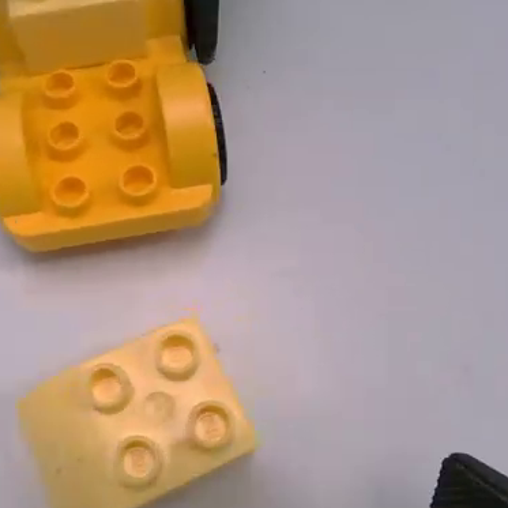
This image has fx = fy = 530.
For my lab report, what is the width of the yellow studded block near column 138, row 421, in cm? 3.1cm.
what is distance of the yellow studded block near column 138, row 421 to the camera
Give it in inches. 4.4in.
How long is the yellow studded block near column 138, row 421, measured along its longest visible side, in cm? 4.5cm.
